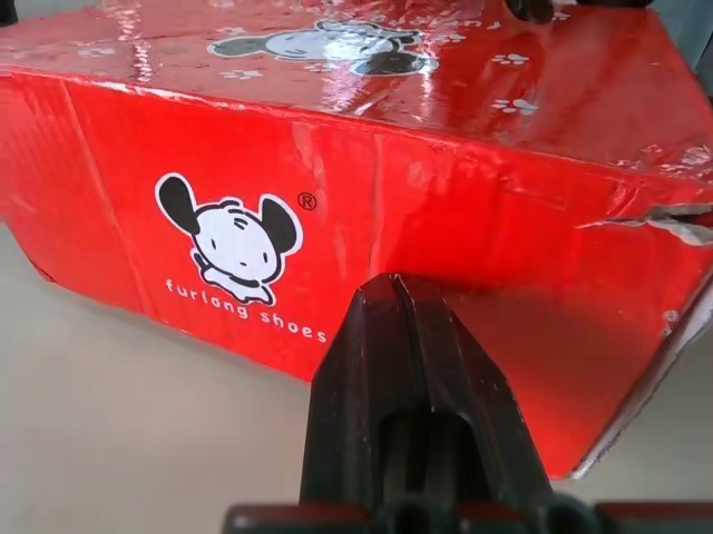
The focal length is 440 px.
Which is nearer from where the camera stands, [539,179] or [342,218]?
[539,179]

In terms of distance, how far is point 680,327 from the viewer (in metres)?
0.08

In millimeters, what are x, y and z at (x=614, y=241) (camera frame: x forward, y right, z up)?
(77, 46, 5)

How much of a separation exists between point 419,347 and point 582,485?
0.10m

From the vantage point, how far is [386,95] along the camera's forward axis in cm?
10.0

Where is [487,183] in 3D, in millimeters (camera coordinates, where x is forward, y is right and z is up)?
(80, 24, 16)

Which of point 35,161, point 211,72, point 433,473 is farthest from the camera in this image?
point 35,161

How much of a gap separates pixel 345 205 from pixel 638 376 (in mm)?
73

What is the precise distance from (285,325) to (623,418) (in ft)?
0.30

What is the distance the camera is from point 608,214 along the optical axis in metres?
0.07

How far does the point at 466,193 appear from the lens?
8.3cm

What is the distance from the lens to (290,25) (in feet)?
0.54

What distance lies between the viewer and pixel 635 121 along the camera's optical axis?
89mm

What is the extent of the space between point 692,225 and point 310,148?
0.235 ft

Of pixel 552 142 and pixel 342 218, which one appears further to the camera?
pixel 342 218

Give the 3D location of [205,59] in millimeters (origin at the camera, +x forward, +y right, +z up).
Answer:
(126, -43, 61)

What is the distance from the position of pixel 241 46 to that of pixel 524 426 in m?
0.14

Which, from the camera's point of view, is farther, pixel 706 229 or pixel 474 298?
pixel 474 298

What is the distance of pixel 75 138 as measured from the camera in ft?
0.41

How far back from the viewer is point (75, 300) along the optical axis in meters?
0.19

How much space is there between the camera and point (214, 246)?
126 mm

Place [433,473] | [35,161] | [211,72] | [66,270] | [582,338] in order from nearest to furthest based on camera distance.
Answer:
[433,473]
[582,338]
[211,72]
[35,161]
[66,270]
